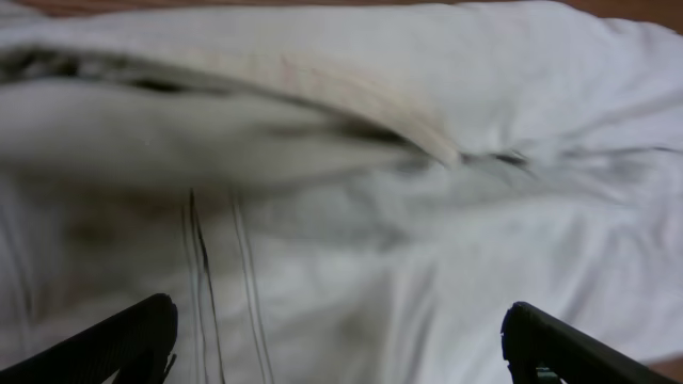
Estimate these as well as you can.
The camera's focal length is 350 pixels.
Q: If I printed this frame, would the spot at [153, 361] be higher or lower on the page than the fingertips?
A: lower
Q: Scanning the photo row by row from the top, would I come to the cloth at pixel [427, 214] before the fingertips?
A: yes
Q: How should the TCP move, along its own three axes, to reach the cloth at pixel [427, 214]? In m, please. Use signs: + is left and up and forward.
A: [-0.051, -0.031, 0.110]
